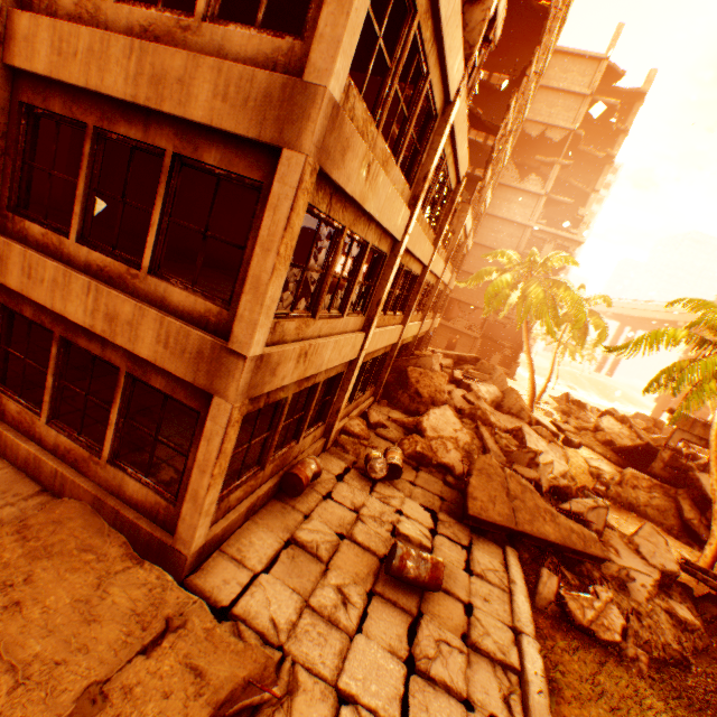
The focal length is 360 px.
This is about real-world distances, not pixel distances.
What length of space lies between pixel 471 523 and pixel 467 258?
3531 centimetres

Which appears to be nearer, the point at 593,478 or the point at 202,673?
the point at 202,673

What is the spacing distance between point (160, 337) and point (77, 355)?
6.36 metres

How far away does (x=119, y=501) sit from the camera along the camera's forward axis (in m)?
5.48

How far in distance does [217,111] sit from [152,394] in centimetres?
679

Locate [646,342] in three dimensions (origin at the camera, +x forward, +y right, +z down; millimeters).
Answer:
(12898, 10379, -584)

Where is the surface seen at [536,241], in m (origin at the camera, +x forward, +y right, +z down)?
(45.78, 22.68, -14.95)

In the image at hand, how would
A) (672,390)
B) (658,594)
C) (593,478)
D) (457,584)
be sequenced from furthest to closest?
(593,478), (672,390), (658,594), (457,584)

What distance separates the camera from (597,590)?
24.6 ft

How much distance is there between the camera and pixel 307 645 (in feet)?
15.9

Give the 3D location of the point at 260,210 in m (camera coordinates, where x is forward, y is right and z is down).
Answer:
(4.19, -1.15, -1.74)

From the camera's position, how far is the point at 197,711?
11.2ft

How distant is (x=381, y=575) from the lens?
6359 mm

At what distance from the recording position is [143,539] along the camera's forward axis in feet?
17.3

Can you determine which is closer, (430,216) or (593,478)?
(430,216)

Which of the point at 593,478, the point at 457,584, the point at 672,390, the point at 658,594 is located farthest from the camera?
the point at 593,478

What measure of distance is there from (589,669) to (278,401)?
7248 mm

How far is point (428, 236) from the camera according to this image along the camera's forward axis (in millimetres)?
11852

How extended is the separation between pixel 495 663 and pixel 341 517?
11.4ft

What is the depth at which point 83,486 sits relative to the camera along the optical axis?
555 centimetres

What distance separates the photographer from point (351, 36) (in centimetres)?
366

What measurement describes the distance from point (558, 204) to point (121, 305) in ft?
140

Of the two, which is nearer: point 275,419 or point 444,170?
point 275,419
